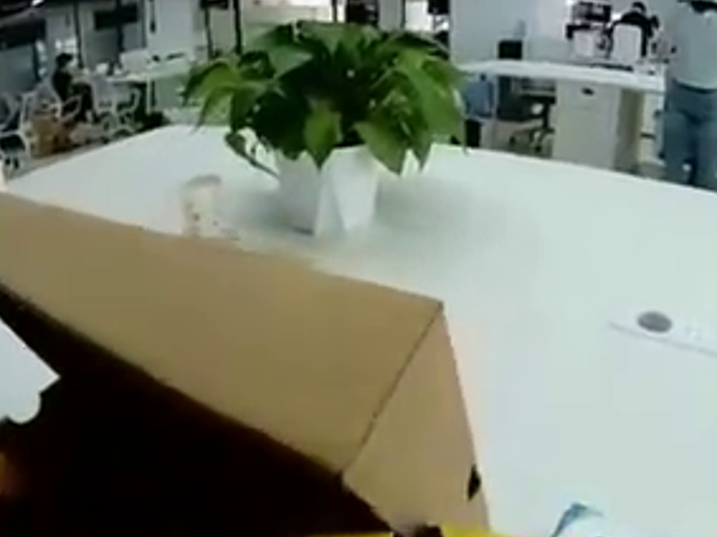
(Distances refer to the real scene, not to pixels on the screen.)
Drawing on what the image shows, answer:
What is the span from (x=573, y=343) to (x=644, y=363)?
7.3cm

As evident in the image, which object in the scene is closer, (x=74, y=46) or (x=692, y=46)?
(x=692, y=46)

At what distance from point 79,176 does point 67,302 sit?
4.264 ft

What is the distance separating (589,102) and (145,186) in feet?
8.880

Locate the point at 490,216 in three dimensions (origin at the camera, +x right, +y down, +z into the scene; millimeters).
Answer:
(200, -79, 796)

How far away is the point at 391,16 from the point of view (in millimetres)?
5734

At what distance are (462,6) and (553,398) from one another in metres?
5.504

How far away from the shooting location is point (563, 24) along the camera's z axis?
491.4 cm

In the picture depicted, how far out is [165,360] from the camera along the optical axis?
4.05 inches

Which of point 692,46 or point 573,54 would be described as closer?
point 692,46

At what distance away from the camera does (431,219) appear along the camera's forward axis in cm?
79.8

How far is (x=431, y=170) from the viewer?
1.031m

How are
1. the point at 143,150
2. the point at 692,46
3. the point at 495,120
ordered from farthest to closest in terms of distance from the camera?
the point at 495,120
the point at 692,46
the point at 143,150

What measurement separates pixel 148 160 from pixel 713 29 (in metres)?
2.548

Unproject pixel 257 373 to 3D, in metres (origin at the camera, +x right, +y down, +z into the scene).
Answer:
(-0.019, 0.019, 0.096)

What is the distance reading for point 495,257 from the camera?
66.4 centimetres

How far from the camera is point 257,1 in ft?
19.239

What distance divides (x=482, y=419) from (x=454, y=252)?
318 millimetres

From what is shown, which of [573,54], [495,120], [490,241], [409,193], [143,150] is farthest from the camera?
[573,54]

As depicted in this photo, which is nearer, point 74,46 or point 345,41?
point 345,41

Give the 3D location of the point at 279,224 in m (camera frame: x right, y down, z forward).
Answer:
(-0.120, -0.067, 0.807)

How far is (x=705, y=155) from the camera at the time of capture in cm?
233.9

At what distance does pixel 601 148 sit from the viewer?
116.29 inches
